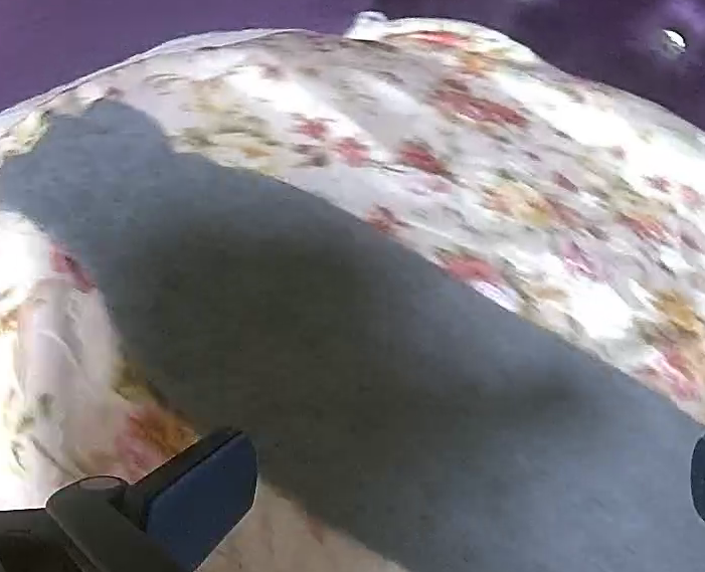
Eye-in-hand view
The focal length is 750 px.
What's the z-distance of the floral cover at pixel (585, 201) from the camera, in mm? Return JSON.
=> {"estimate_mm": 333}
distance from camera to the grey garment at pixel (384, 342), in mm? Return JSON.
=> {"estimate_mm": 223}
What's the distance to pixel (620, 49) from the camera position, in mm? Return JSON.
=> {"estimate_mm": 448}
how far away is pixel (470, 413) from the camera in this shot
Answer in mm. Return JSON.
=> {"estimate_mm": 216}
